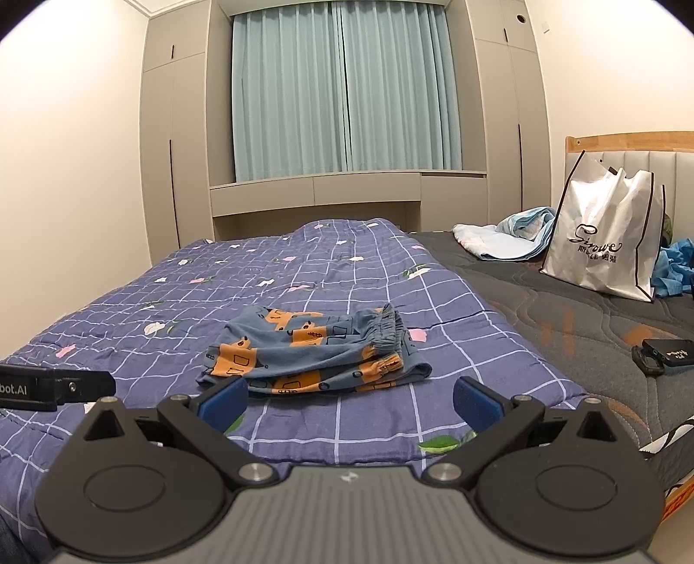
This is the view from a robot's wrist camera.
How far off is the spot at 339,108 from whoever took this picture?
2.13m
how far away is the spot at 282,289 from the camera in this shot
0.65m
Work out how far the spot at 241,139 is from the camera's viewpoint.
2.19m
